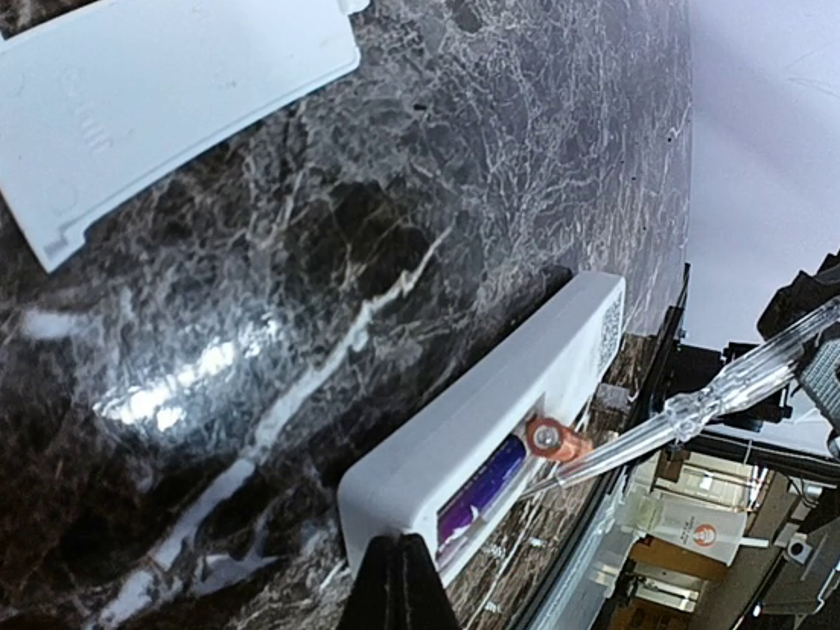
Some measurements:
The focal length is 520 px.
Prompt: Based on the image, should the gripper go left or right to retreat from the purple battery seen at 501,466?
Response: left

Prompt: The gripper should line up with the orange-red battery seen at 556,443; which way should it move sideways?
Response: right

